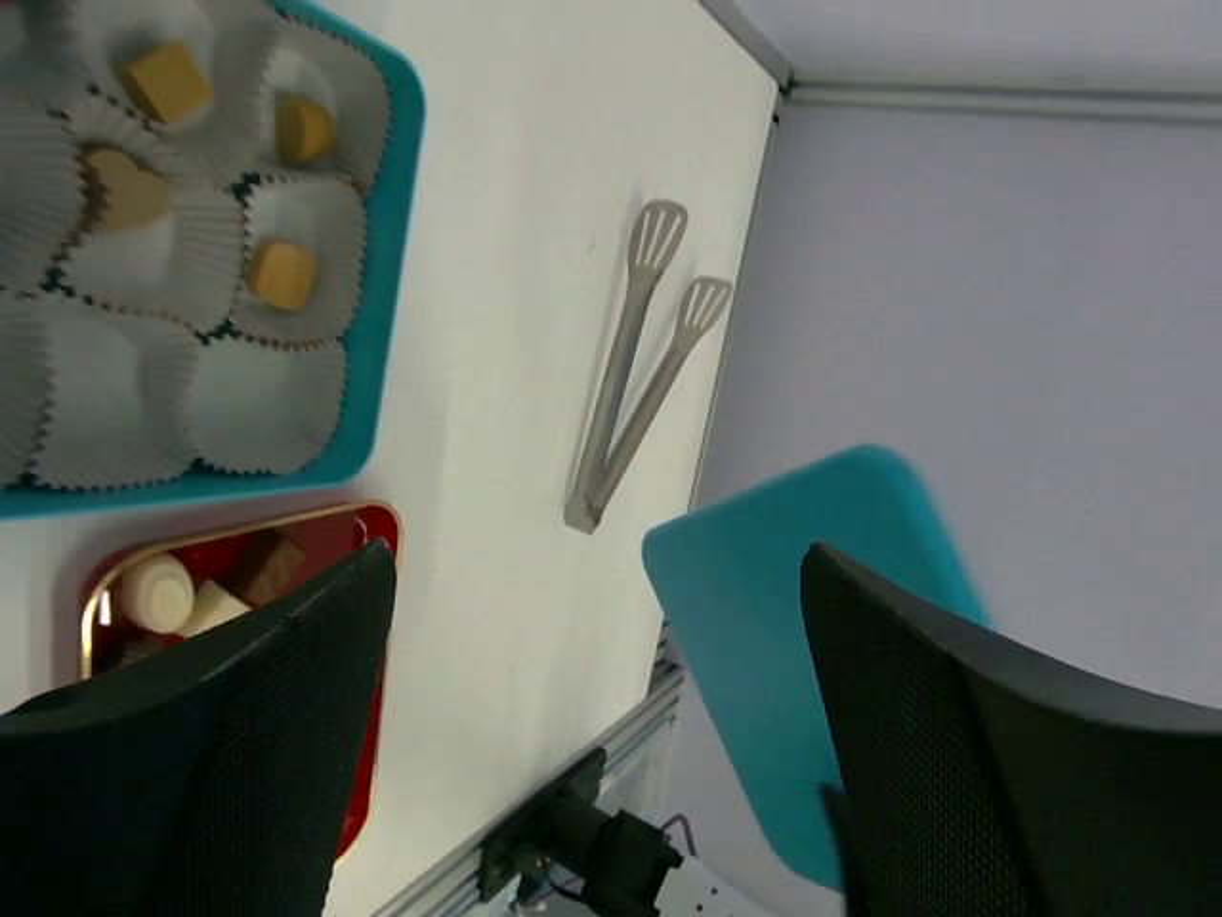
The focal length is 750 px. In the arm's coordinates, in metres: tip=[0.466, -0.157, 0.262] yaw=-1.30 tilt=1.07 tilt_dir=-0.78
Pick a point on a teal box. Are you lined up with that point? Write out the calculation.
Teal box: pixel (191, 493)
Going straight down, the gripper lands at: (66, 379)
Gap right in the picture ~ 0.023 m
Gap up in the picture ~ -0.050 m
Picture right, in the arm's axes = (cos(yaw), sin(yaw)) = (cos(-1.30), sin(-1.30)) = (0.267, -0.964)
Picture up, in the arm's axes = (-sin(yaw), cos(yaw)) = (0.964, 0.267)
Move = gap right * picture right + gap up * picture up = 0.023 * (0.267, -0.964) + (-0.050) * (0.964, 0.267) = (-0.042, -0.036) m
Target = tip + move = (0.466, -0.157) + (-0.042, -0.036) = (0.424, -0.193) m
Distance to move = sqrt((-0.042)**2 + (-0.036)**2) = 0.055 m
Lined up (within 0.02 m)? 0.055 >= 0.02, so no
